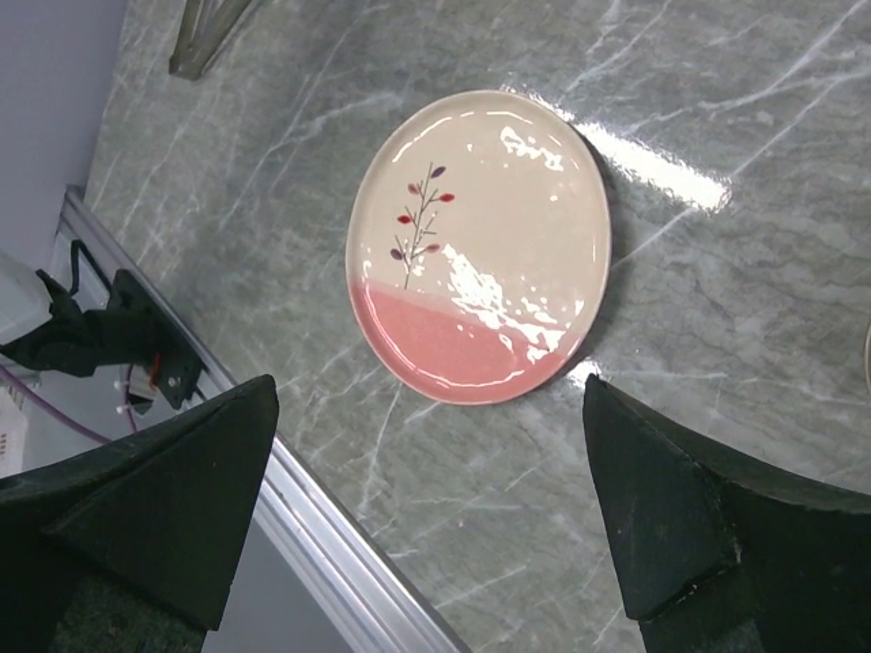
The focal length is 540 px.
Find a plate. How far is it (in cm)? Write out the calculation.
Position in the image: (479, 252)
Opposite edges: (478, 91), (478, 403)
Apparent size = 403 - 91 = 312 px
True size ~ 20.6 cm
Depth = focal length * true size / apparent size = 540 * 20.6 / 312 = 35.7 cm
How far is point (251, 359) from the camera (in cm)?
52.0
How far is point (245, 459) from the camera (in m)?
0.127
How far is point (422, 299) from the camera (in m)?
0.389
